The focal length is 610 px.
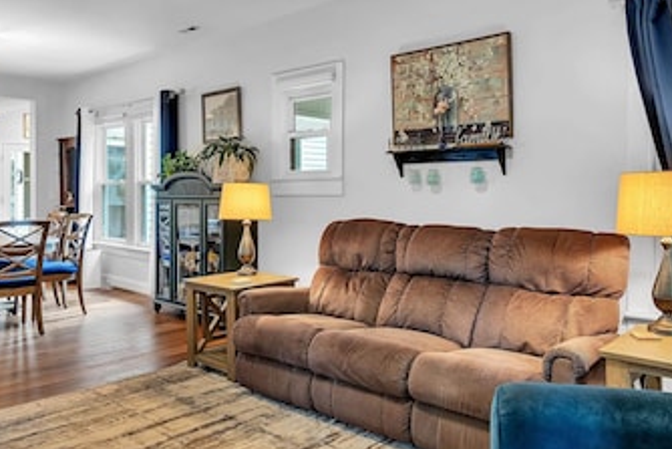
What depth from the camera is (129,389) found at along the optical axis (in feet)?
11.9

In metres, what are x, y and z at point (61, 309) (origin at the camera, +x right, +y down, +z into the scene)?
(-2.69, 0.81, 5.97)

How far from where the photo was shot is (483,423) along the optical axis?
99.5 inches

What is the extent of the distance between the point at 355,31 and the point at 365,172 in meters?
1.04

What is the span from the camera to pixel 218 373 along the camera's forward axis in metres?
3.92

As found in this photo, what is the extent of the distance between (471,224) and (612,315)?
1.14 metres

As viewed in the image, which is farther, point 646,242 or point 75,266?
point 75,266

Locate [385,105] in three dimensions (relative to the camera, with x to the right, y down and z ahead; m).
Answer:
(0.34, -0.84, 4.18)

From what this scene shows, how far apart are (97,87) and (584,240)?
20.1 ft

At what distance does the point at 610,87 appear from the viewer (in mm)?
3114

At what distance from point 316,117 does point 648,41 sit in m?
2.54

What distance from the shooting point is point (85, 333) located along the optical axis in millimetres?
5007

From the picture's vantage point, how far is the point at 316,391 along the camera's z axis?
3.18 metres

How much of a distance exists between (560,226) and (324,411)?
1621 mm

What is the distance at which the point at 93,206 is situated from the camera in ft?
24.0

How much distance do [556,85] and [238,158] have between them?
2679mm

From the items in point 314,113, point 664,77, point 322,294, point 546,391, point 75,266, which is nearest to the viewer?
point 546,391

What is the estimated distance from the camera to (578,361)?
237 cm

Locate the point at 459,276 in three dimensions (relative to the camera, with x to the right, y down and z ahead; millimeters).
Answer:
(660, 271, 3270)

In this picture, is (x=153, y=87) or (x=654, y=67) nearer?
(x=654, y=67)

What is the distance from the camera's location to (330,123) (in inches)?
181

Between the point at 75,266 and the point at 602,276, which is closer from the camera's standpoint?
the point at 602,276

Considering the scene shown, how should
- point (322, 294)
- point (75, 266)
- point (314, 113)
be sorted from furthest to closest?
point (75, 266) → point (314, 113) → point (322, 294)
